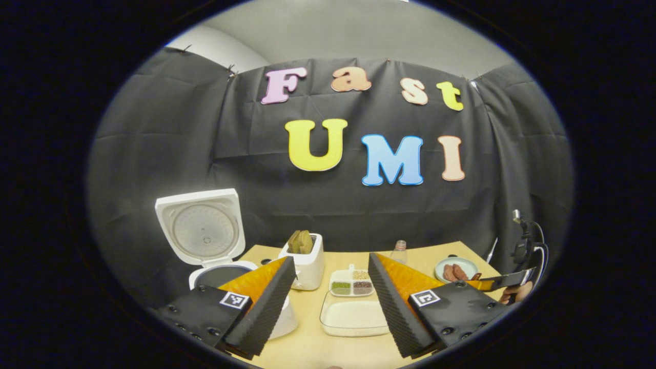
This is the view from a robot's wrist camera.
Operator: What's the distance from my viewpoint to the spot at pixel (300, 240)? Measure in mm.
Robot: about 569 mm
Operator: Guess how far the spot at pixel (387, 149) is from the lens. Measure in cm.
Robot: about 82.4 cm
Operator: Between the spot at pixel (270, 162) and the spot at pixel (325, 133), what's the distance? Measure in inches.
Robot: about 14.2 in
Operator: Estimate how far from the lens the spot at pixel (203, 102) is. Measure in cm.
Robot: about 69.0 cm
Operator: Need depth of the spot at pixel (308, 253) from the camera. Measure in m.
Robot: about 0.536 m
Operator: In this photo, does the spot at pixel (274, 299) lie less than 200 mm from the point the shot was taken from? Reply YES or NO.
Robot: YES
